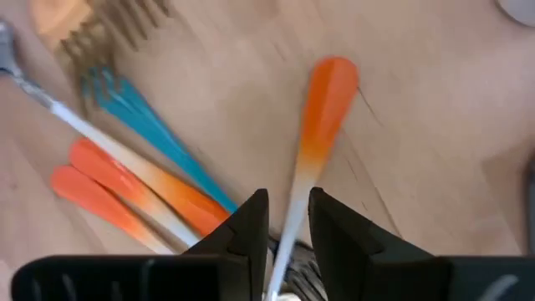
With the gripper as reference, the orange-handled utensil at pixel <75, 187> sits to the left.
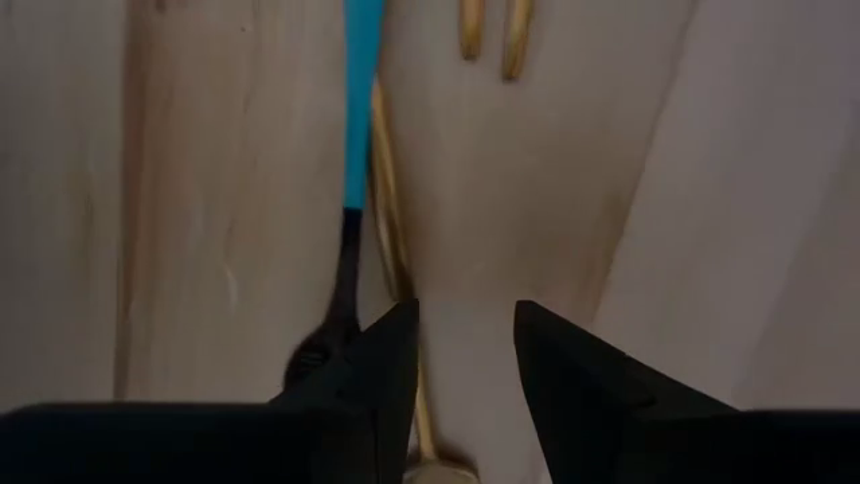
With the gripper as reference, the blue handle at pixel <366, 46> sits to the left.
